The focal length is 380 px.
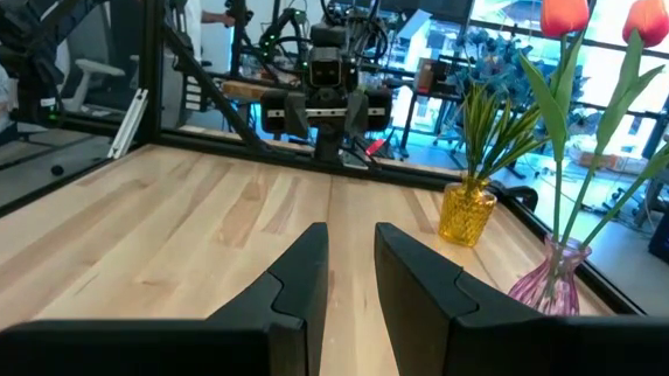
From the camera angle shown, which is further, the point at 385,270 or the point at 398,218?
the point at 398,218

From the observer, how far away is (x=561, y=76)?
12.92 inches

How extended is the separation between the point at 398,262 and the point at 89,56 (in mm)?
3031

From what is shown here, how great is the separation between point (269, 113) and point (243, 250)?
0.21m

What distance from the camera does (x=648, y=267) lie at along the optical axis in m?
2.56

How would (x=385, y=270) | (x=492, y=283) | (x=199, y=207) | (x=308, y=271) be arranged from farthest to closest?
(x=199, y=207)
(x=492, y=283)
(x=385, y=270)
(x=308, y=271)

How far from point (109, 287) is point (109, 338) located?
0.37m

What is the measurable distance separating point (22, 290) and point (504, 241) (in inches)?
23.28

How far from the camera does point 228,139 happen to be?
2.590 feet

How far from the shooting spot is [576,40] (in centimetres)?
32.2

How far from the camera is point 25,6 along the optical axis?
65.1 cm

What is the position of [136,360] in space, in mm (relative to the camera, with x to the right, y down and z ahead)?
(-18, 16, 34)

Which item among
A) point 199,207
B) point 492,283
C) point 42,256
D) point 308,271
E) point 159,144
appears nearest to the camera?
point 308,271

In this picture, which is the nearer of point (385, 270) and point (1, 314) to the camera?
point (385, 270)

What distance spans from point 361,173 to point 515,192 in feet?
1.03

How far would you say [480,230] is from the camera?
557 millimetres

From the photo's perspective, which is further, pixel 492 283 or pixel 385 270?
pixel 492 283

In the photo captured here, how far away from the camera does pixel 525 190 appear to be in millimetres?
774

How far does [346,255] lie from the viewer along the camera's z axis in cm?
47.0

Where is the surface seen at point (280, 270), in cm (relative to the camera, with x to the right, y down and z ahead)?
(-1.1, 1.6, 7.6)

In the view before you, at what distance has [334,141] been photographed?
759 mm

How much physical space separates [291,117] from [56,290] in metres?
0.34

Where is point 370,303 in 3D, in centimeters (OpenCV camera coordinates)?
(3.7, 11.7, 39.1)
